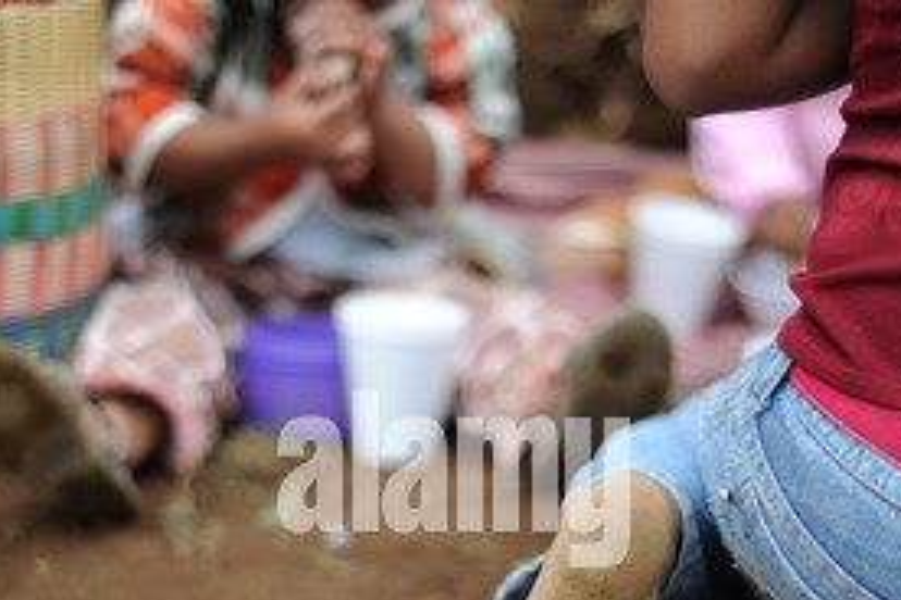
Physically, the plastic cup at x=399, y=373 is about 0.11 m in length.
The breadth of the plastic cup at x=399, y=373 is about 0.07 m.
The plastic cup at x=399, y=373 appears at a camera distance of 1.55 m.
